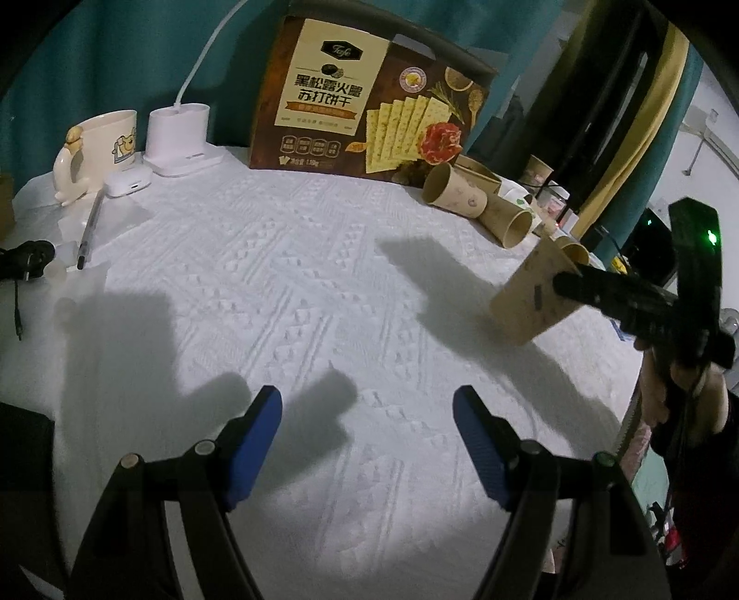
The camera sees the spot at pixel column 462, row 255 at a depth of 13.2 inches.
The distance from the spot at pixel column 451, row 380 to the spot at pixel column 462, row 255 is 7.5 inches.
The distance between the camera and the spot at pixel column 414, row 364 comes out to 7.9 inches.
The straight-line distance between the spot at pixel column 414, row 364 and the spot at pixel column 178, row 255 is 8.0 inches.
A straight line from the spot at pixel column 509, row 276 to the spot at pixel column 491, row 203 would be 5.2 inches long.
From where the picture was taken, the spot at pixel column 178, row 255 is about 7.4 inches away.
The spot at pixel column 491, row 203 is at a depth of 15.6 inches.
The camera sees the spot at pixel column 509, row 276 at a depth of 13.8 inches.
